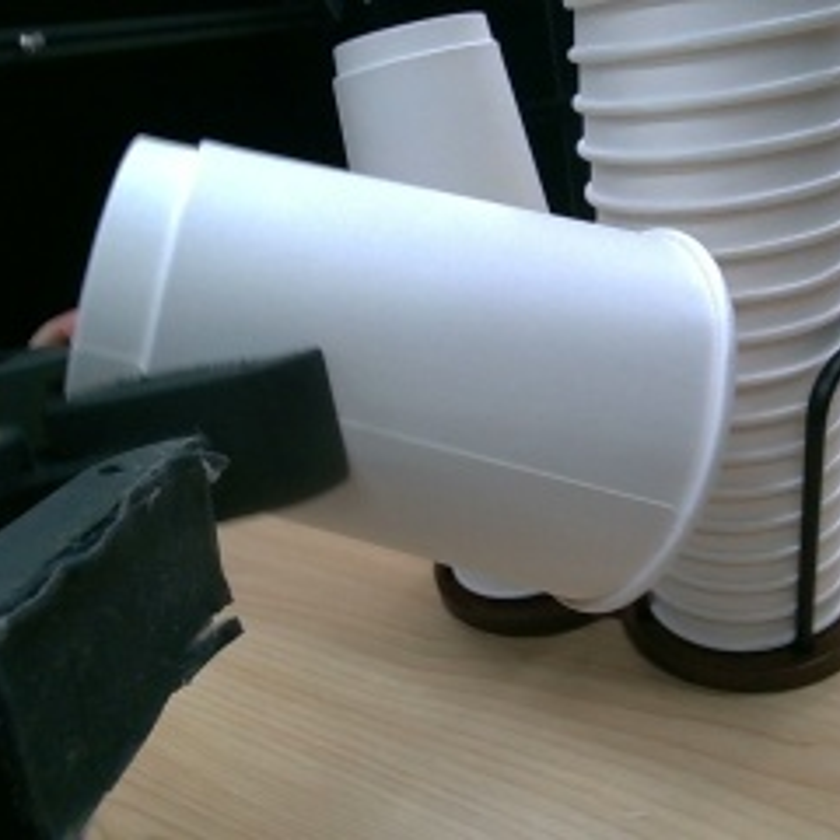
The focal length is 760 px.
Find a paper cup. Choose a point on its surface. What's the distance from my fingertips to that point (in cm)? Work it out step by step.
Where the fingertips would meet: pixel (586, 477), depth ≈ 11.2 cm
Paper cup: pixel (530, 393), depth ≈ 13.3 cm
Forward = object depth − fingertip depth = 13.3 − 11.2 = 2.1 cm
Right of the fingertips ≈ -0.8 cm
Down from the fingertips ≈ -1.3 cm
Distance = √(forward² + right² + down²) = √(2.1² + (-0.8)² + (-1.3)²) = 2.6 cm
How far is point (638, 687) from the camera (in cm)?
30.2
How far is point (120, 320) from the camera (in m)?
0.12
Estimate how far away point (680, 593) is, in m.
0.29
